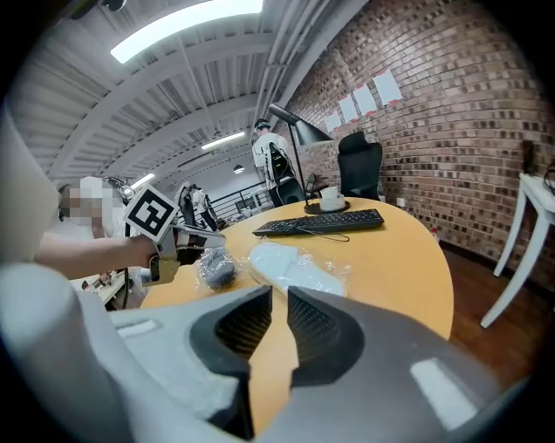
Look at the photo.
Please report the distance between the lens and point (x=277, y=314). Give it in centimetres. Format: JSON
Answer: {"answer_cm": 19.5}
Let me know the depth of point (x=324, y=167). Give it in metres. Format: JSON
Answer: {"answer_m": 2.197}
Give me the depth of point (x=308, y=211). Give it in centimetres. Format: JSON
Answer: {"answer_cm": 59.1}
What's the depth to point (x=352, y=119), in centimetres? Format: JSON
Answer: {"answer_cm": 121.7}
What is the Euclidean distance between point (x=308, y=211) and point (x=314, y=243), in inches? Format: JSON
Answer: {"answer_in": 10.2}
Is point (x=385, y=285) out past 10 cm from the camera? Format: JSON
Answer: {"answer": true}
